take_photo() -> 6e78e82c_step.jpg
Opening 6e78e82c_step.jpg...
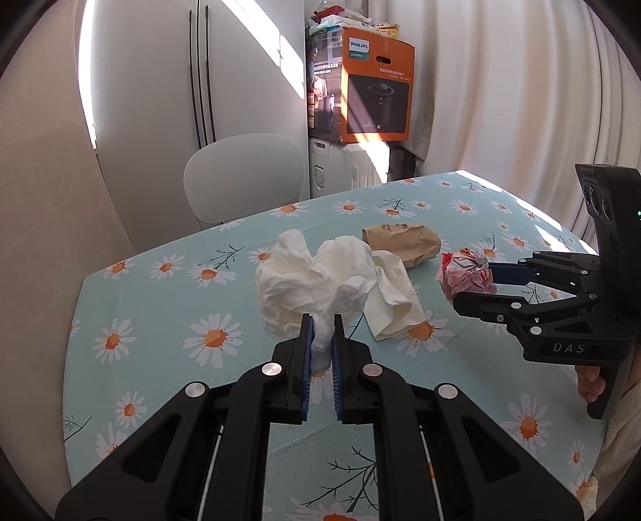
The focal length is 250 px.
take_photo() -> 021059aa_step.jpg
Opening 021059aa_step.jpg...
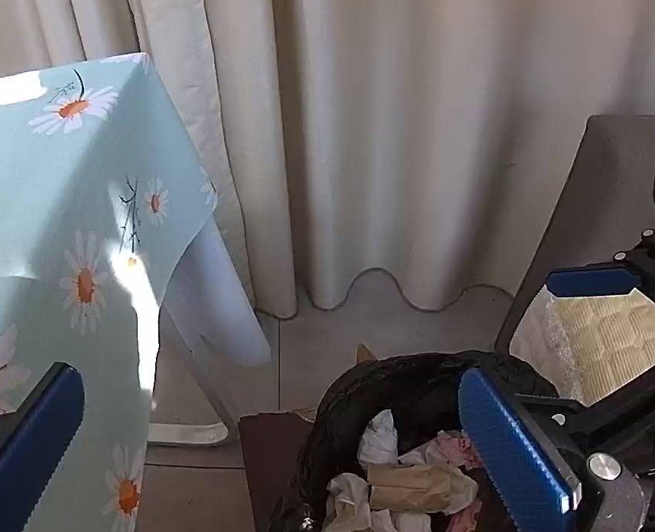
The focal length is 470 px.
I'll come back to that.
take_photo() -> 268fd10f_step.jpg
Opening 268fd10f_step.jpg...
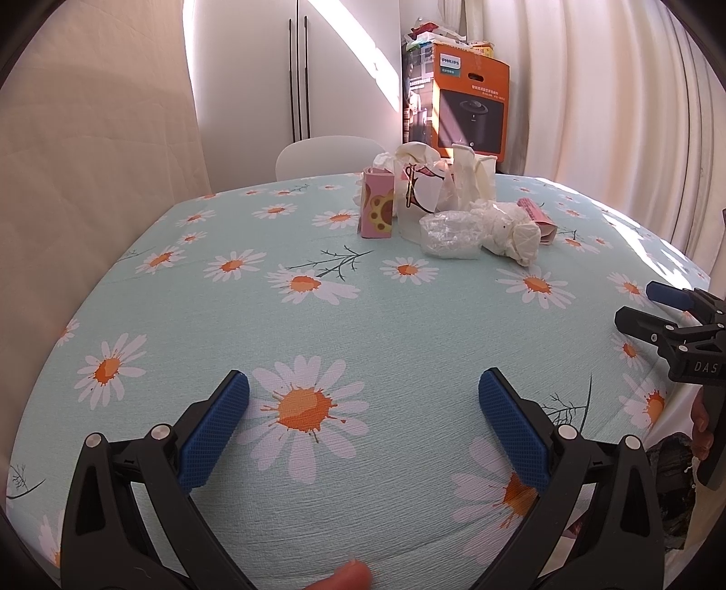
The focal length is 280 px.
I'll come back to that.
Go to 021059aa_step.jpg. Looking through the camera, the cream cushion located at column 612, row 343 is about 53.7 centimeters away.
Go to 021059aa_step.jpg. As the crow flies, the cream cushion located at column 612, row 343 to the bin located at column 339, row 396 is 39.3 centimeters.
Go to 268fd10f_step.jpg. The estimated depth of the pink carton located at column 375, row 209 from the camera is 23.6 centimeters.
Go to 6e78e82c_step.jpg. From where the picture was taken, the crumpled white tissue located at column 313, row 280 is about 12.5 centimeters away.
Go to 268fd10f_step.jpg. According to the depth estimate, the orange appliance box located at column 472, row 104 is 94.3 centimeters from the camera.
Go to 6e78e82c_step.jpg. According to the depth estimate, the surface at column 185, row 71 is 65.7 centimeters from the camera.
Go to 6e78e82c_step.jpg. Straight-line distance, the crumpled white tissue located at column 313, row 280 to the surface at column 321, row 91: 110.0 centimeters.
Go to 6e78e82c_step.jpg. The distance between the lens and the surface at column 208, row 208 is 68.9 centimeters.
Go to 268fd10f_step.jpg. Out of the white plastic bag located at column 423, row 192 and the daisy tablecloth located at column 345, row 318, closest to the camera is the daisy tablecloth.
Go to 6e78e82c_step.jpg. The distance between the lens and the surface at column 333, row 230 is 36.0 centimeters.
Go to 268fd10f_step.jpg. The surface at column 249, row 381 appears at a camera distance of 12.2 centimeters.
